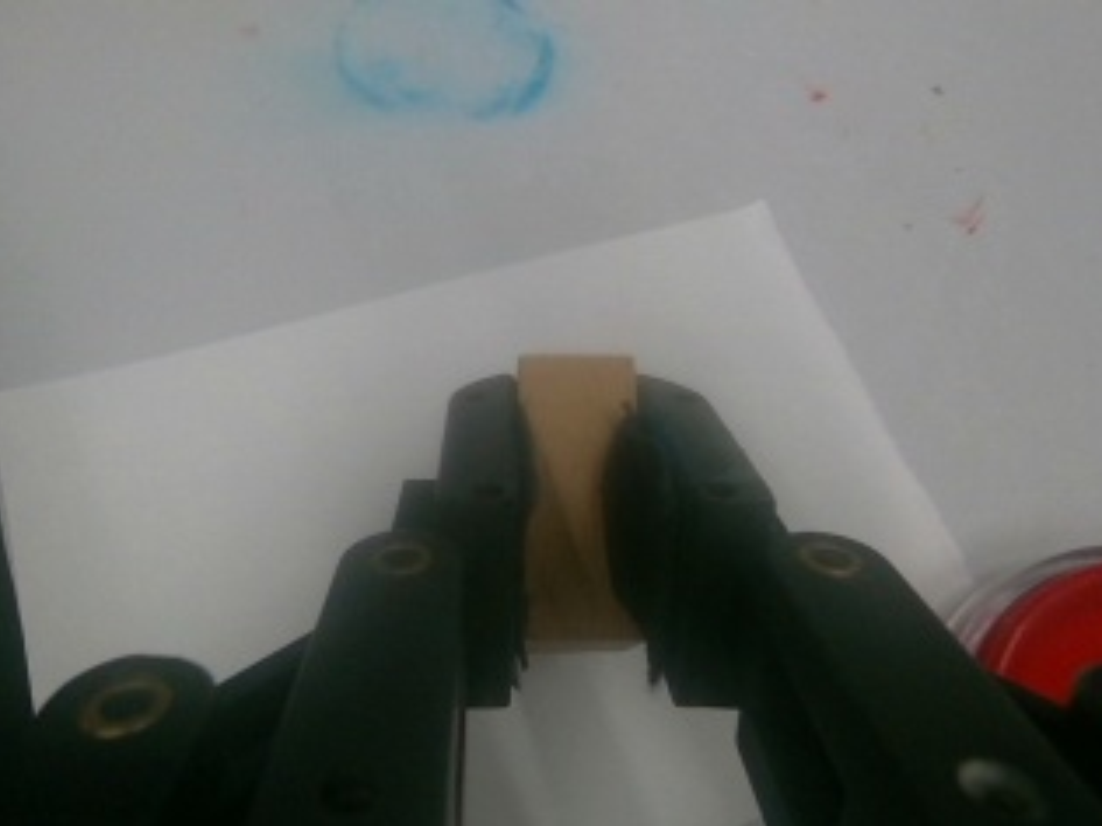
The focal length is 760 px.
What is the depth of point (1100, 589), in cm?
11.8
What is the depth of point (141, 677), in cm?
6.2
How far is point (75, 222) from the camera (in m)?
0.144
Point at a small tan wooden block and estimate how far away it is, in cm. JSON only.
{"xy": [575, 386], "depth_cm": 10.2}
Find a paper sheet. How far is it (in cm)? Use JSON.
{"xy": [204, 463], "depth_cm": 12.8}
